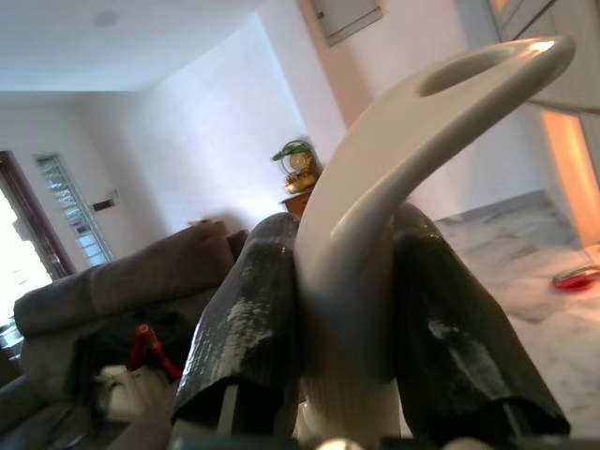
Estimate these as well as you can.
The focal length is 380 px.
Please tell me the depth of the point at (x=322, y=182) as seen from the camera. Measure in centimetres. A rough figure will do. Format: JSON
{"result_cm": 7}

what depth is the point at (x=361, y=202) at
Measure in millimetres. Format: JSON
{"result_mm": 59}

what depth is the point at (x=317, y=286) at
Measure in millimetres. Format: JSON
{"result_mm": 65}

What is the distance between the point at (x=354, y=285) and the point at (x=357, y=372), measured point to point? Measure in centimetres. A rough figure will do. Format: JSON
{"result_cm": 2}

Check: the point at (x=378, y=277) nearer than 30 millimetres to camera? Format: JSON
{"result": false}

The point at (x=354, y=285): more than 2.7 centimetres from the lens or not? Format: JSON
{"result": true}

